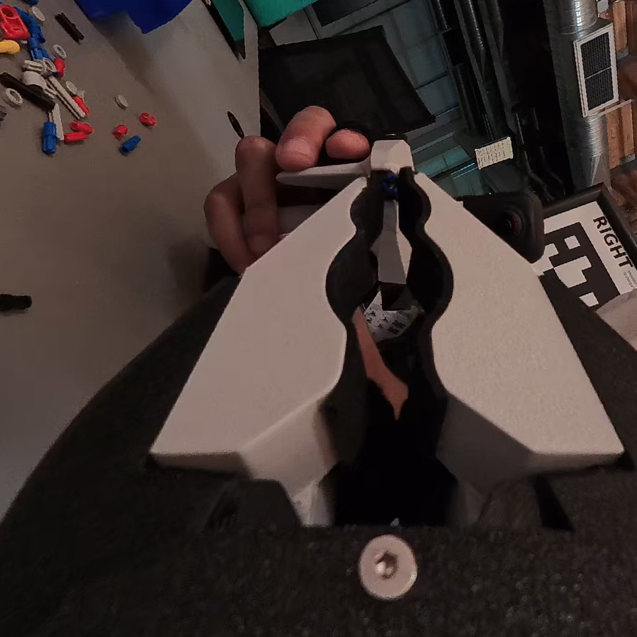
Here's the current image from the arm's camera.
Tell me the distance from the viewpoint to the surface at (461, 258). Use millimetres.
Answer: 96 mm.
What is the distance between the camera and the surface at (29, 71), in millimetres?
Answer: 231 mm.
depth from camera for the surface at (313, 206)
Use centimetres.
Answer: 23.5 cm.
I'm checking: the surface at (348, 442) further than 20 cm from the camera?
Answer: No.
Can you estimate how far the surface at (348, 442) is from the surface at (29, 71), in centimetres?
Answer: 24.7 cm.
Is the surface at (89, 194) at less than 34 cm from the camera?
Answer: Yes.
